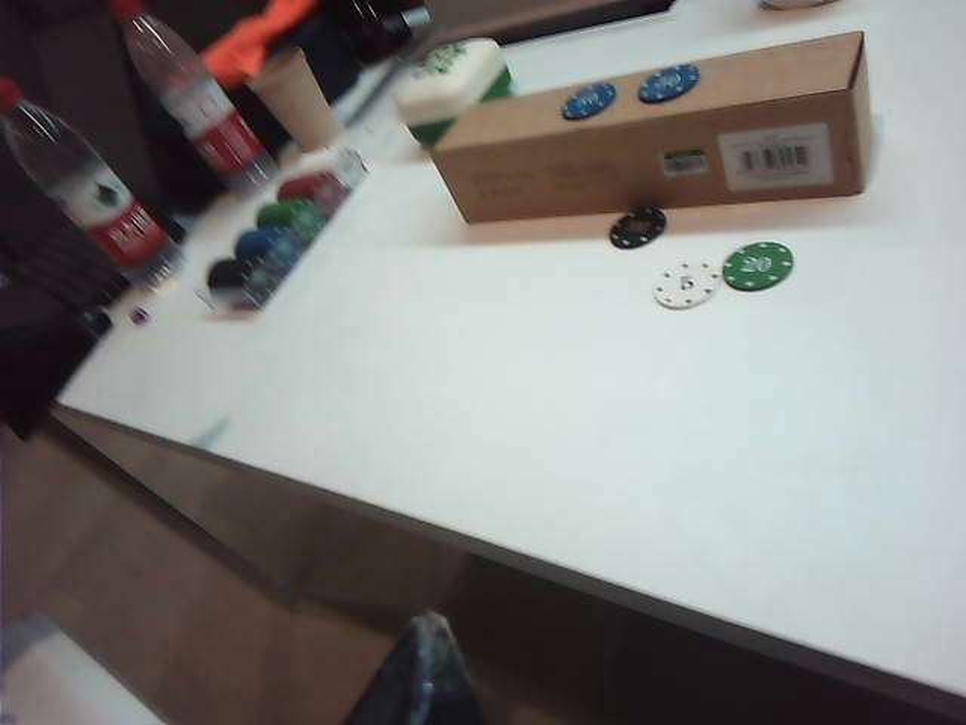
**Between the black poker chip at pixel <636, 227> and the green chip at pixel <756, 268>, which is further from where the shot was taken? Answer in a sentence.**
Of the two, the green chip at pixel <756, 268> and the black poker chip at pixel <636, 227>, the farther is the black poker chip.

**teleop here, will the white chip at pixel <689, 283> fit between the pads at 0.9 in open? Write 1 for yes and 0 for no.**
0

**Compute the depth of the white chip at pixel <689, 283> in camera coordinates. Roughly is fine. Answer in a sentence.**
The camera's distance to the white chip at pixel <689, 283> comes out to 16 in.

